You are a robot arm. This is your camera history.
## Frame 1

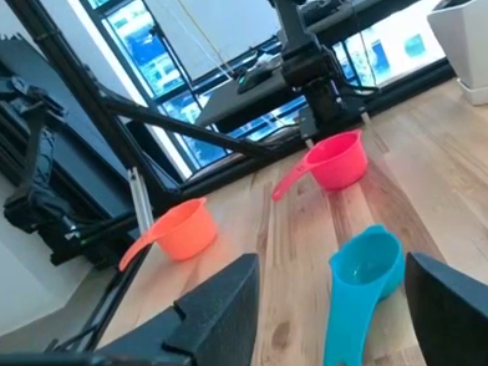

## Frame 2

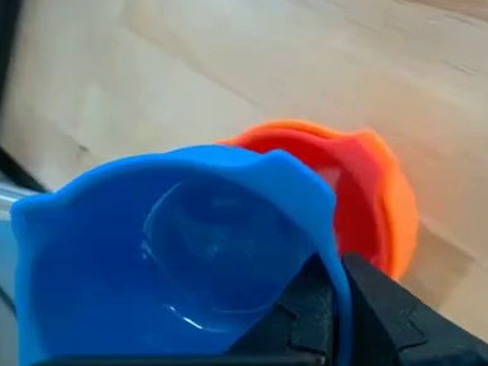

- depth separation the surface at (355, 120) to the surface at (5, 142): 7.1 inches
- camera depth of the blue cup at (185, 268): 5.2 inches
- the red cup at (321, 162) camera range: 5.4 inches
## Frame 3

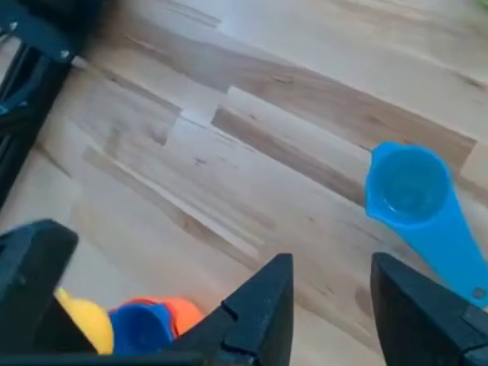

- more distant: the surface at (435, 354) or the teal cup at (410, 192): the teal cup at (410, 192)
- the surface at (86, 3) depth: 19.5 inches
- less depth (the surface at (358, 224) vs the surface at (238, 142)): the surface at (358, 224)
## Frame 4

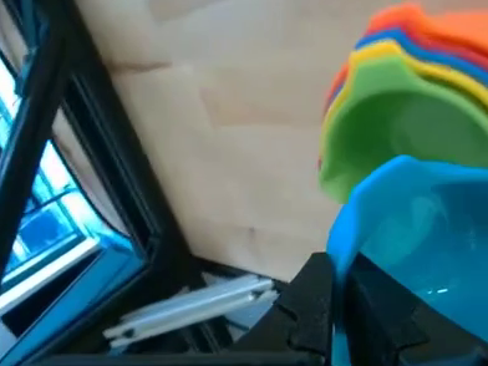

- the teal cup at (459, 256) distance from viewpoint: 4.6 inches
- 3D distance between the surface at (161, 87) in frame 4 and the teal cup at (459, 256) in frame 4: 9.9 inches
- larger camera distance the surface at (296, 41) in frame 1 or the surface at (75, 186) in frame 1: the surface at (75, 186) in frame 1
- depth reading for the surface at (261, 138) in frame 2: 5.8 inches
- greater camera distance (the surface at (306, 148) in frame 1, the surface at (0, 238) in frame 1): the surface at (0, 238) in frame 1
